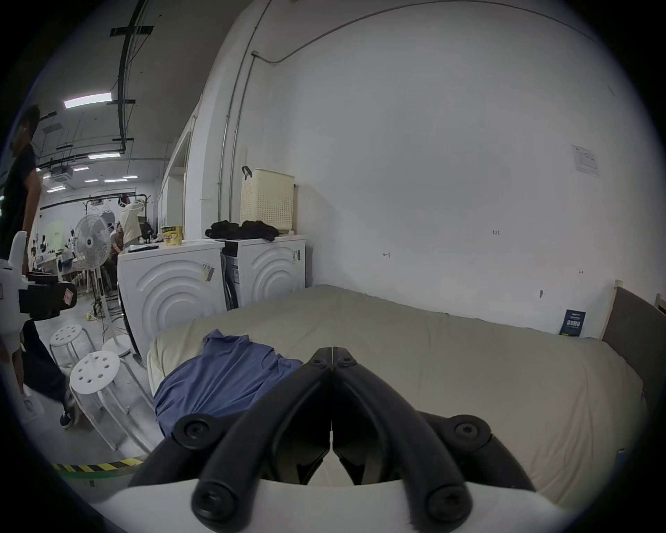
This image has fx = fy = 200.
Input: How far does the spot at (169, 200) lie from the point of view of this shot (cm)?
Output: around 330.4 cm
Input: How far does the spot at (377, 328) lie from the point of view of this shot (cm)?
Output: around 80.8 cm
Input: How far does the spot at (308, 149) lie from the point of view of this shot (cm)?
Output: around 150.6 cm
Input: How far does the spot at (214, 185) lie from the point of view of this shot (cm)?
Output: around 157.9 cm
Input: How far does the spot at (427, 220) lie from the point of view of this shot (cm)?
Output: around 103.8 cm
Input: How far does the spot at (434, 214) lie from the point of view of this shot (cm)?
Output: around 100.8 cm
